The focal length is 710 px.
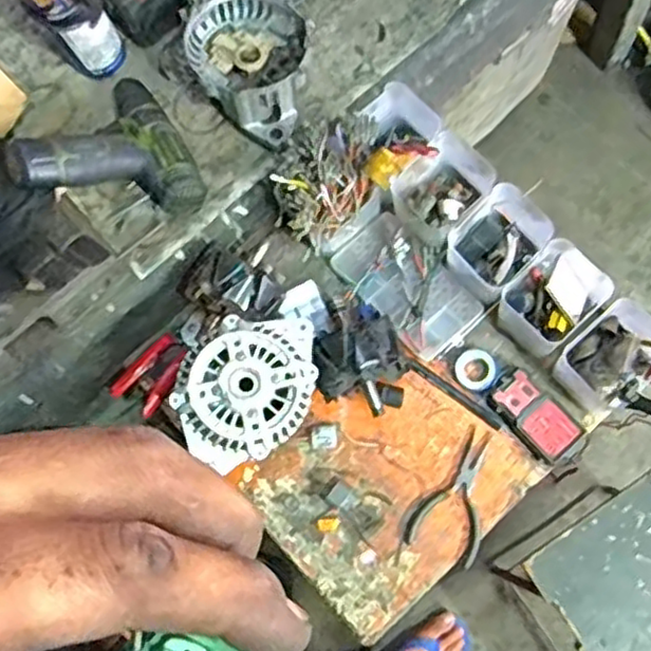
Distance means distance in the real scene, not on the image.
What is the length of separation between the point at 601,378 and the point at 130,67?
0.693 m

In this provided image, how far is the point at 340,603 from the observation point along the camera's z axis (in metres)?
0.806

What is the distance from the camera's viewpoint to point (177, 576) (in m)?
0.145

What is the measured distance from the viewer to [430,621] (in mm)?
1241

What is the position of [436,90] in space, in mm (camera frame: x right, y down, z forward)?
(151, -315, 954)

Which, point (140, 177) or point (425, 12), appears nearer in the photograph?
point (140, 177)

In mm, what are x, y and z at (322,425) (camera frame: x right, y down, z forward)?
(-2, 118, 844)

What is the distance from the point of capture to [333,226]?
0.807 metres

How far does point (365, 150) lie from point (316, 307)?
19.8cm

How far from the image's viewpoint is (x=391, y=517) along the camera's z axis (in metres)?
0.819

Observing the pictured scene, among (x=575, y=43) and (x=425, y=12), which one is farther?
(x=575, y=43)

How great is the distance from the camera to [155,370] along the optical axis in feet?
2.948

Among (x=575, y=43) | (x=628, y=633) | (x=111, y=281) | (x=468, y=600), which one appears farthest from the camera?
(x=575, y=43)

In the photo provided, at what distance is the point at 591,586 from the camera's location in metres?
0.750

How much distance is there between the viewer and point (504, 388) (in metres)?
0.813

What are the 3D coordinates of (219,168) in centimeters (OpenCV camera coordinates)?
(-12.5, -18.7, 87.2)

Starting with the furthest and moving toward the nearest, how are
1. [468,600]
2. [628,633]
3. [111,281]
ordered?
1. [468,600]
2. [111,281]
3. [628,633]

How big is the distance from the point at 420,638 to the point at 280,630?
3.820ft

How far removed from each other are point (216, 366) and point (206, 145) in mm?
290

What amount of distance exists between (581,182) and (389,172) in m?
0.849

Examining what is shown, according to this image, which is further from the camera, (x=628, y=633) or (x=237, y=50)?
(x=237, y=50)

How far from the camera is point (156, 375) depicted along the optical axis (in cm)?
89.7

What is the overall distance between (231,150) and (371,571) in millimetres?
520
